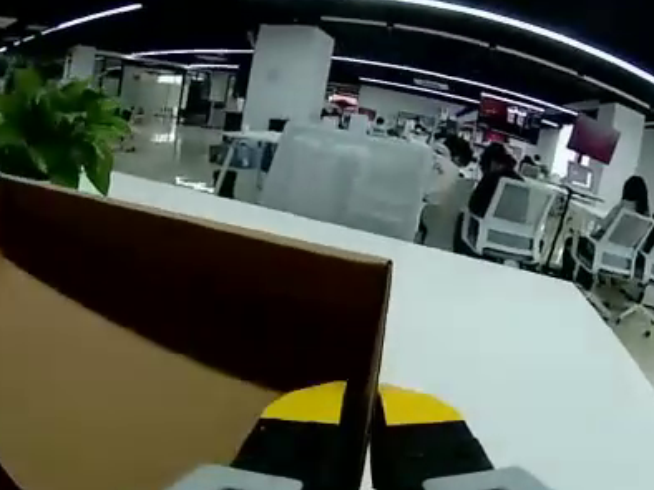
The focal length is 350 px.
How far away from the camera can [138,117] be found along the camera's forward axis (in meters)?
4.590

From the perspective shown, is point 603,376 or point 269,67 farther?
point 269,67

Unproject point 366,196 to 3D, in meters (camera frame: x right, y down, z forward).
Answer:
(0.108, -0.133, 0.957)

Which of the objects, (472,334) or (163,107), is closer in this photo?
(472,334)

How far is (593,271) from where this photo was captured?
208.1 centimetres

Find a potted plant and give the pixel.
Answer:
(48, 132)

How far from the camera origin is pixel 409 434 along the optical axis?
0.082m

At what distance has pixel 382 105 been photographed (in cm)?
444.7

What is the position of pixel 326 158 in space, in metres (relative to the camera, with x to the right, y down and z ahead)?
(-0.003, -0.247, 0.982)

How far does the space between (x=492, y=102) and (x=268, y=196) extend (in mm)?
2695

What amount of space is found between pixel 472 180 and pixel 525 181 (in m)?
0.519

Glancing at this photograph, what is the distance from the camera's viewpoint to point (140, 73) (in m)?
4.467

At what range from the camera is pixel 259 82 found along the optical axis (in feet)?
15.770

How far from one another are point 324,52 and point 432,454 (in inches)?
218.02

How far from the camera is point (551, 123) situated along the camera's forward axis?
3.958m

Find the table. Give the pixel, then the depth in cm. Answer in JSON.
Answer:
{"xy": [520, 321], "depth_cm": 56.5}

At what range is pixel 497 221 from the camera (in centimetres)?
220.7

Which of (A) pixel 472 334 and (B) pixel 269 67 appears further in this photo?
(B) pixel 269 67

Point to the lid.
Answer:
(171,321)

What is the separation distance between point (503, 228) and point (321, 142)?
5.785 feet
